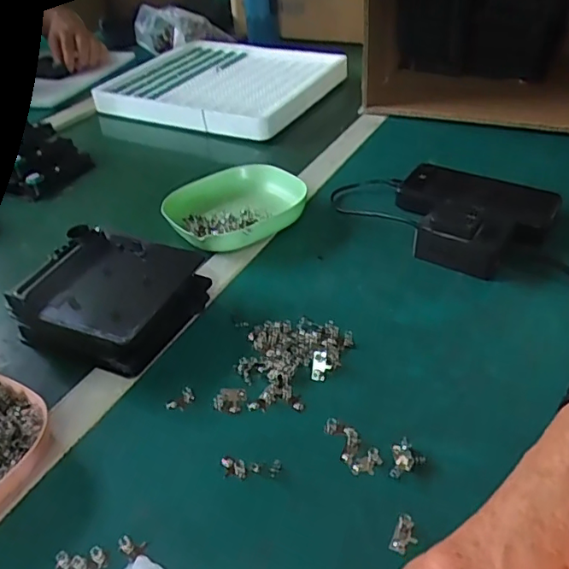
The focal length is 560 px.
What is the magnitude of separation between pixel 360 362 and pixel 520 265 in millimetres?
188

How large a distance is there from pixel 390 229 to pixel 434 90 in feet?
1.557

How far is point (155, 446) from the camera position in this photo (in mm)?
383

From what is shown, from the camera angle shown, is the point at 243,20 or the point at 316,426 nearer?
the point at 316,426

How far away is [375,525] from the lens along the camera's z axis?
0.334m

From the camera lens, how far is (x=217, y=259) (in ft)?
1.793

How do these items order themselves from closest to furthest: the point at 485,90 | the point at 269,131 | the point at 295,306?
the point at 295,306 → the point at 269,131 → the point at 485,90

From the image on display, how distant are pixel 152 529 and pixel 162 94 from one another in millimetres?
668

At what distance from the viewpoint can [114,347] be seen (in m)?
0.411

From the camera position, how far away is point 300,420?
39.4cm

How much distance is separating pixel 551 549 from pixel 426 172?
44.2 centimetres

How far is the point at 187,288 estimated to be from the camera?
0.474 metres

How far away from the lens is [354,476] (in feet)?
1.181

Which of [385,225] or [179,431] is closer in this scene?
[179,431]

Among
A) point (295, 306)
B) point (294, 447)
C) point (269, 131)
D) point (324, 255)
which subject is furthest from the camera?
point (269, 131)

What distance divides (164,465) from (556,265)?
14.86 inches

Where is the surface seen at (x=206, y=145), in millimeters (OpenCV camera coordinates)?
(-110, -196, 788)

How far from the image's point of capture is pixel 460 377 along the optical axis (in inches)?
16.38

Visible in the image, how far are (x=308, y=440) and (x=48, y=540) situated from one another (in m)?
0.171

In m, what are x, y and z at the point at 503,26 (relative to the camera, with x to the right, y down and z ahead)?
(0.305, -0.359, 0.776)

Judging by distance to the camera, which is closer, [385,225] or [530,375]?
[530,375]

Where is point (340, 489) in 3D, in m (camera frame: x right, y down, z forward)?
(0.036, 0.130, 0.354)

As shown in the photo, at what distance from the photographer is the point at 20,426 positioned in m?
0.378
